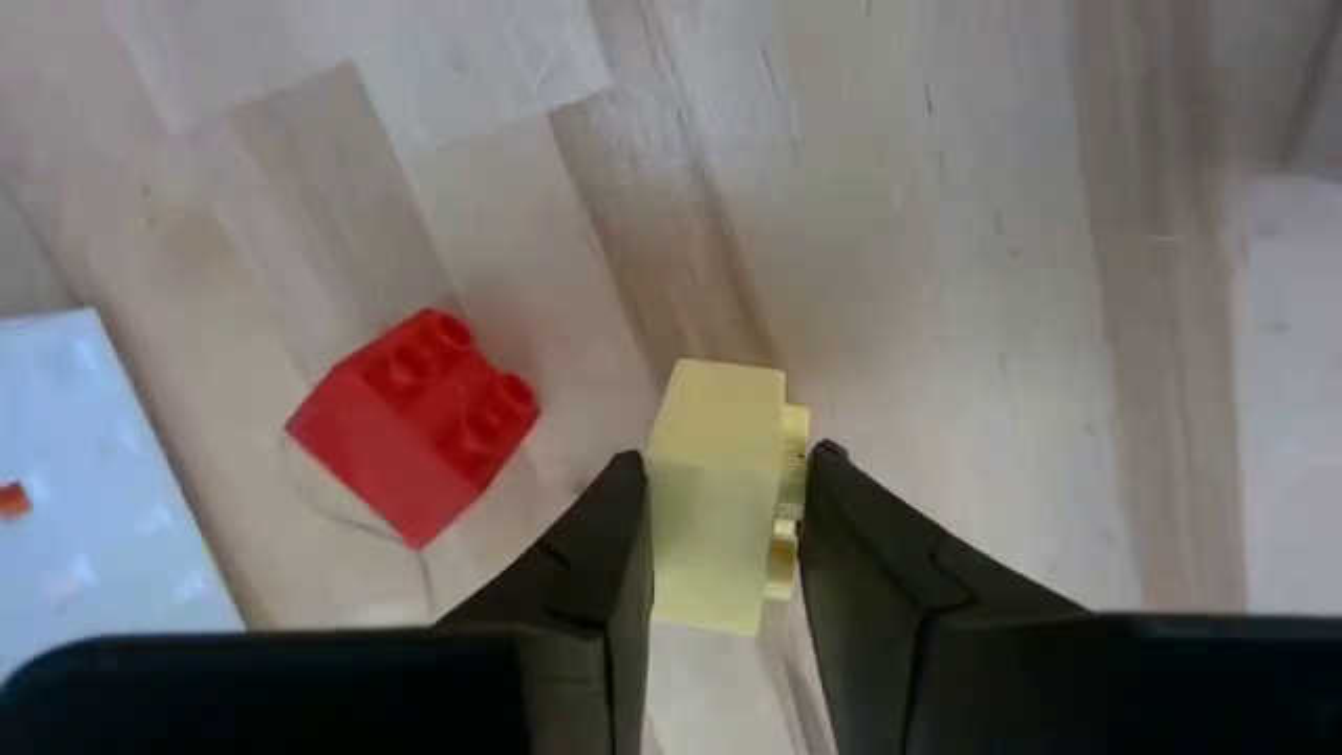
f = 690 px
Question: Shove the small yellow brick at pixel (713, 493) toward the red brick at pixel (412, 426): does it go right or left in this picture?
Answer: left

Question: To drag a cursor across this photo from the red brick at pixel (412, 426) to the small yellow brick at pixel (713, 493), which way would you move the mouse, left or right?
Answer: right

